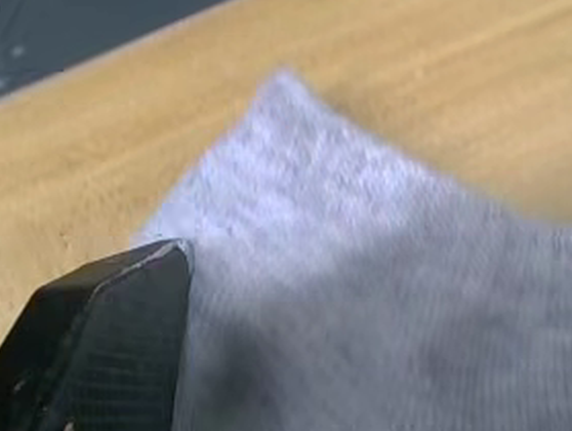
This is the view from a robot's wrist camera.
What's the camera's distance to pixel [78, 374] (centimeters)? 7.4 cm
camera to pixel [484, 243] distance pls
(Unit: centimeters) 11.6 cm
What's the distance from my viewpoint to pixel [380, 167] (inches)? 5.0 in
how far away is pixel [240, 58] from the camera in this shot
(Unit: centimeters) 14.9 cm
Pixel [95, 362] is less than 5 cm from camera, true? No
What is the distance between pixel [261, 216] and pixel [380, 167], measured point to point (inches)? 0.8 in
